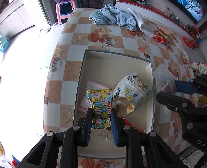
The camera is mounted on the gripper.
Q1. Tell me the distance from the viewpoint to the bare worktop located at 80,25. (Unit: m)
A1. 0.295 m.

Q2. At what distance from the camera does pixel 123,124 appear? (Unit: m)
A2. 0.087 m.

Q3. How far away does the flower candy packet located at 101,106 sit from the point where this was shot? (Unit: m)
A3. 0.115 m.

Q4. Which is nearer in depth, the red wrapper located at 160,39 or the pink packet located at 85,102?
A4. The pink packet.

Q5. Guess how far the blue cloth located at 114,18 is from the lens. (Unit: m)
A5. 0.289 m.

